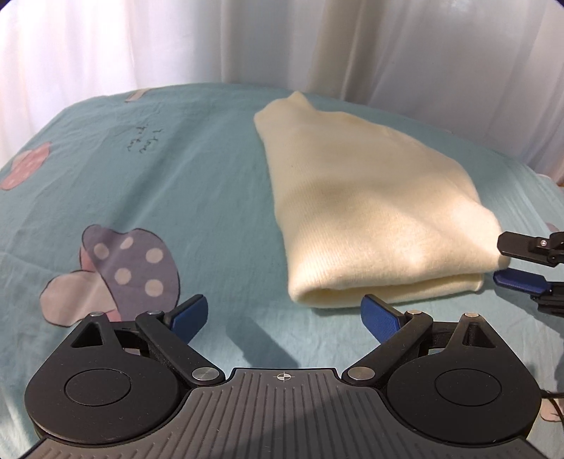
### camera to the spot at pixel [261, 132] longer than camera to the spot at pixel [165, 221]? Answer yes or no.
Yes

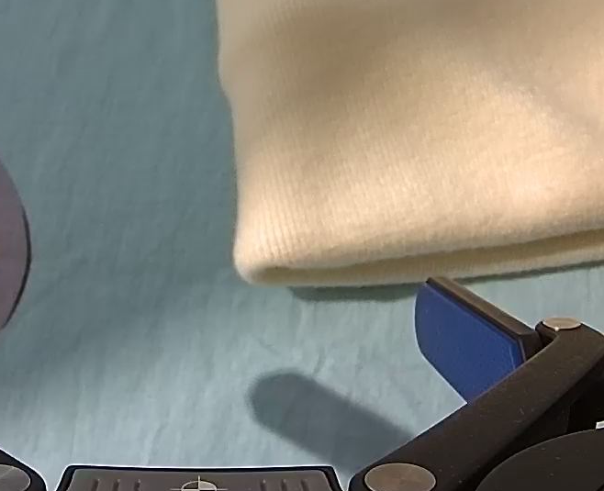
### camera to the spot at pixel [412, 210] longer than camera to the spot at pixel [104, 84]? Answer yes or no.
No

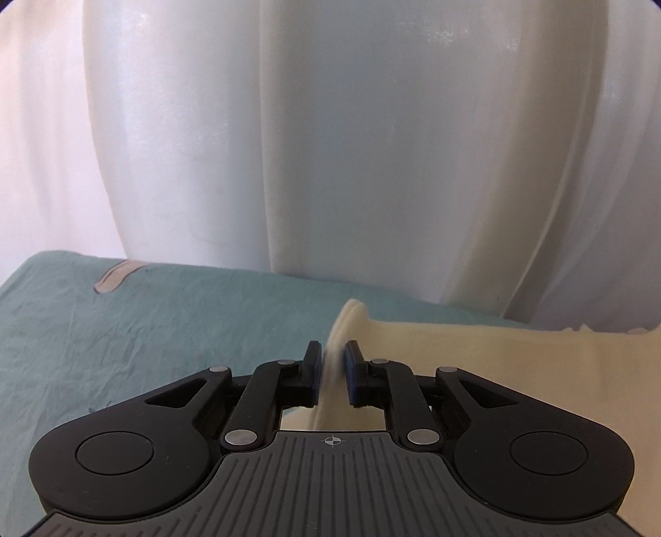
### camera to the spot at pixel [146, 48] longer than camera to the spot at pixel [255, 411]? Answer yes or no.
Yes

